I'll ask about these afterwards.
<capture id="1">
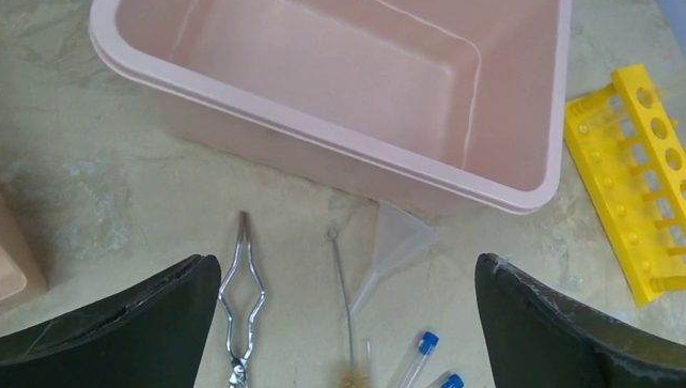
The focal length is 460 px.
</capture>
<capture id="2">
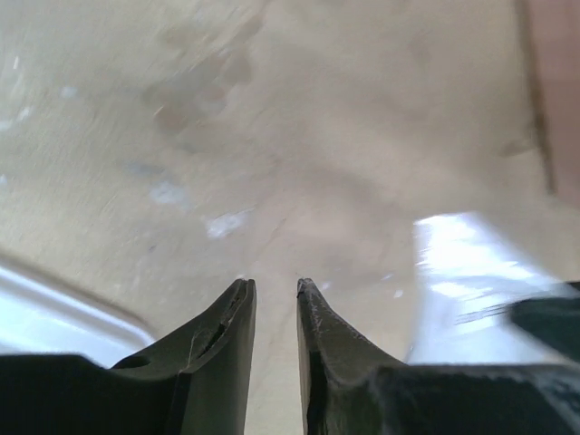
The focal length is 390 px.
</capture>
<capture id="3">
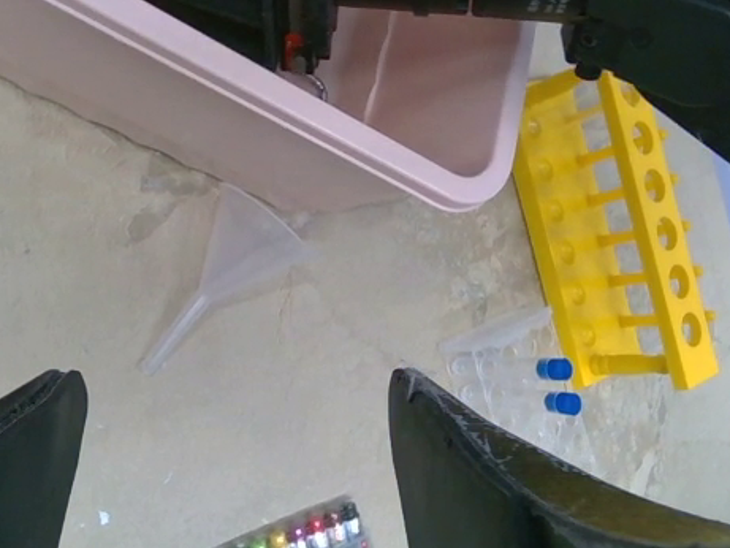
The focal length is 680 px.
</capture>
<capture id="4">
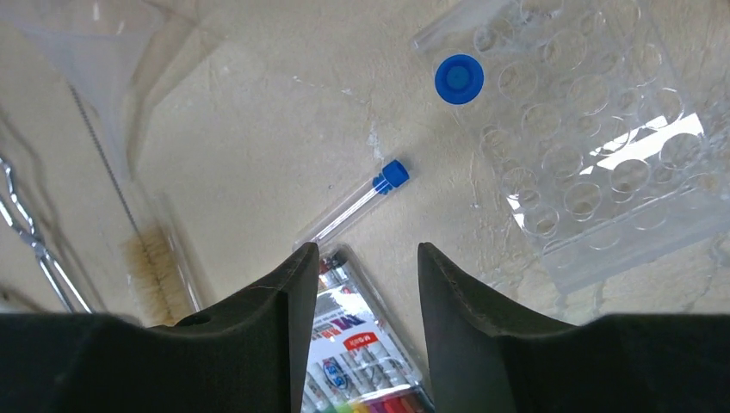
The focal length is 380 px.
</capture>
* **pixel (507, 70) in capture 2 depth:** 11.3 inches
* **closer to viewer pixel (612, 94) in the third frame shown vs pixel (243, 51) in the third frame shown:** pixel (243, 51) in the third frame shown
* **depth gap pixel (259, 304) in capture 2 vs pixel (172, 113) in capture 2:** 2.1 inches
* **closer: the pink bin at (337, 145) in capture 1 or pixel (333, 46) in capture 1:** the pink bin at (337, 145) in capture 1
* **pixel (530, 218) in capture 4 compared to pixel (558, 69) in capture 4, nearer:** pixel (558, 69) in capture 4
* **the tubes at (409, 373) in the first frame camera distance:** 15.0 inches
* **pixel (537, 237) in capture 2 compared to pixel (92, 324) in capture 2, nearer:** pixel (92, 324) in capture 2
